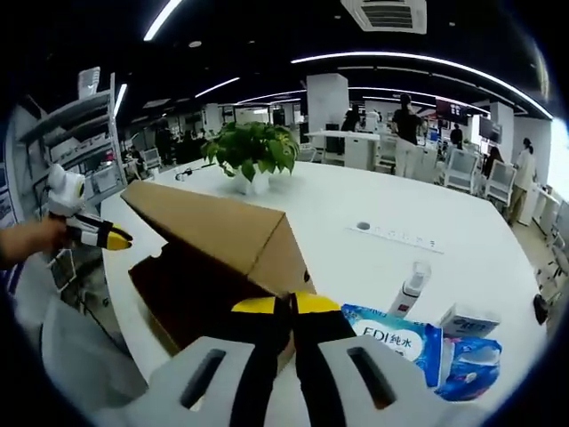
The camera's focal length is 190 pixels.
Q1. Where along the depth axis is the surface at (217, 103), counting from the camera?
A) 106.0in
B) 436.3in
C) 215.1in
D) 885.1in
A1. C) 215.1in

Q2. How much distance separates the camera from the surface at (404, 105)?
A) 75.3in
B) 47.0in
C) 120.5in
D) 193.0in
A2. A) 75.3in

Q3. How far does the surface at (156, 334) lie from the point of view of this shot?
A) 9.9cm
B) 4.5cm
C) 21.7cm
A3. C) 21.7cm

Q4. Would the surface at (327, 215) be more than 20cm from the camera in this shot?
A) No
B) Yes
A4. B) Yes

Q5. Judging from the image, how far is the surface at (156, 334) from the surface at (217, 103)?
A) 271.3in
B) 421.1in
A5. A) 271.3in

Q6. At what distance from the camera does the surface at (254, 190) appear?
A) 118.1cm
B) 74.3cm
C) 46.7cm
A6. B) 74.3cm

